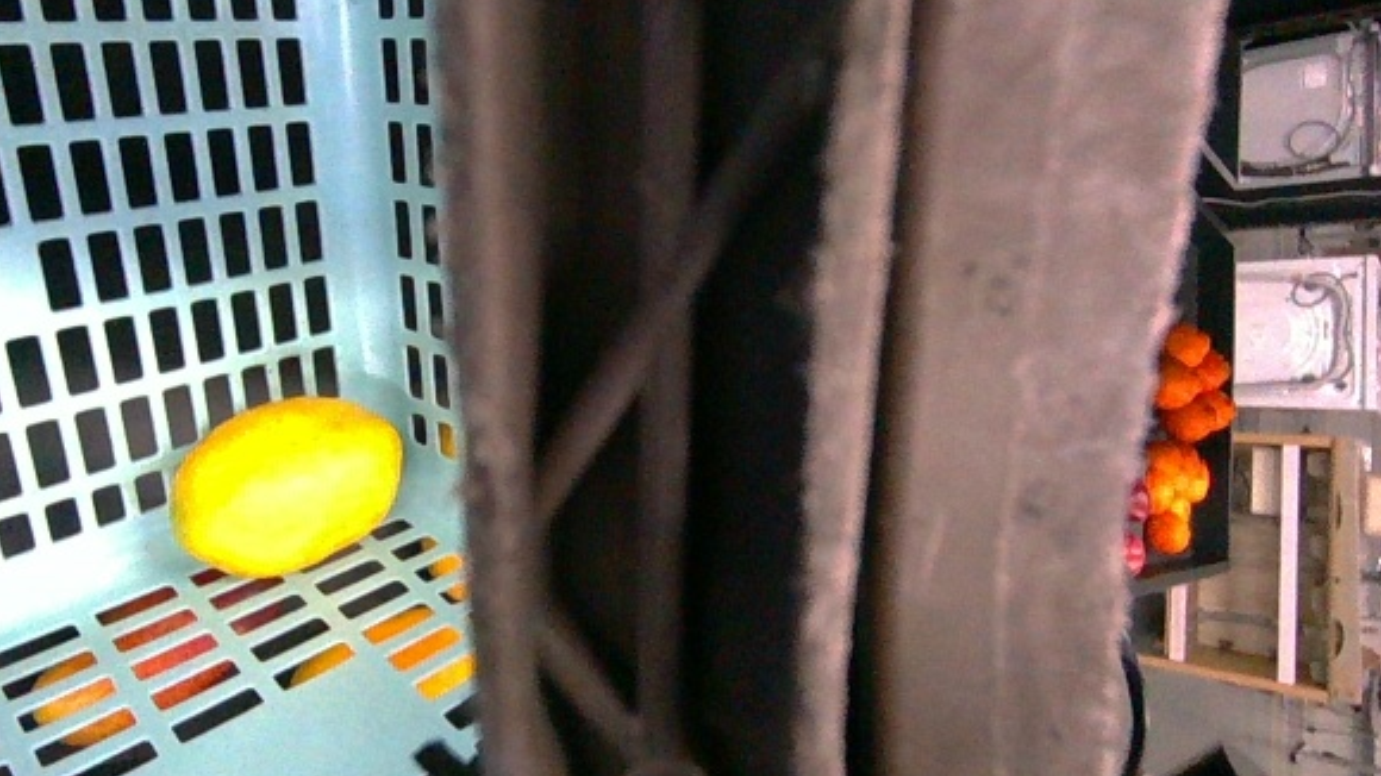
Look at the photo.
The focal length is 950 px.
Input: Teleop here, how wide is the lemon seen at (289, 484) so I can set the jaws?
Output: 7.9 cm
